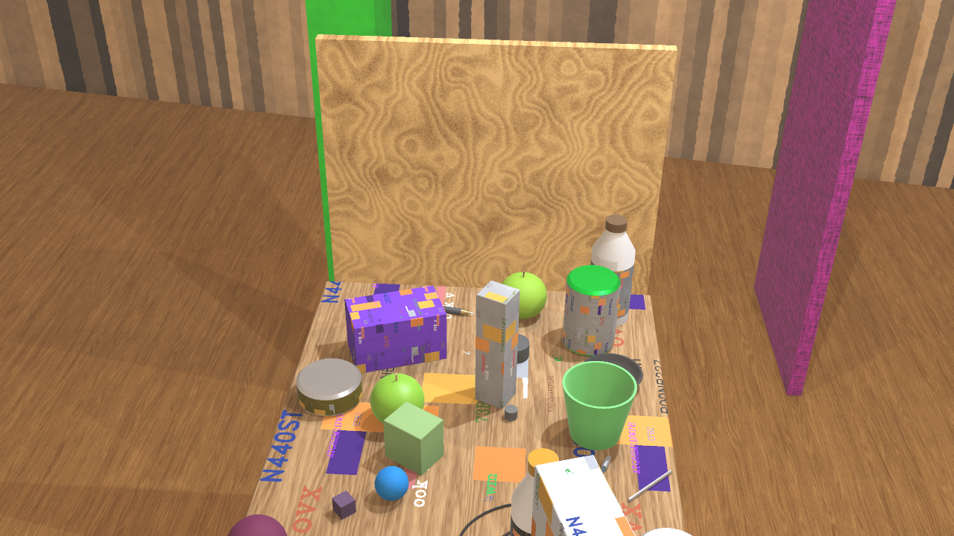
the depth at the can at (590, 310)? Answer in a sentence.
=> Relative to the camera, the can at (590, 310) sits at a depth of 1.4 metres.
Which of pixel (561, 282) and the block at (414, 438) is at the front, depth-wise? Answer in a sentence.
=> Of pixel (561, 282) and the block at (414, 438), nearest the camera position is the block at (414, 438).
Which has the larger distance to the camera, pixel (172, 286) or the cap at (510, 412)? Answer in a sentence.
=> Out of pixel (172, 286) and the cap at (510, 412), the one further from the camera is pixel (172, 286).
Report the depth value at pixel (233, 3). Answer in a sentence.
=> Relative to the camera, pixel (233, 3) sits at a depth of 4.0 metres.
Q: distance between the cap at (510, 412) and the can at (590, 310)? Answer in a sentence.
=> The cap at (510, 412) and the can at (590, 310) are 0.2 metres apart.
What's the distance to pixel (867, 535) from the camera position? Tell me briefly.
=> The depth of pixel (867, 535) is 2.3 metres.
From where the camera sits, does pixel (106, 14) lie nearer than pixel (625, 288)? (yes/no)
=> No.
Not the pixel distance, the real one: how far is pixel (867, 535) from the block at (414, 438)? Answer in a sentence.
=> The actual distance between pixel (867, 535) and the block at (414, 438) is close to 1.6 metres.
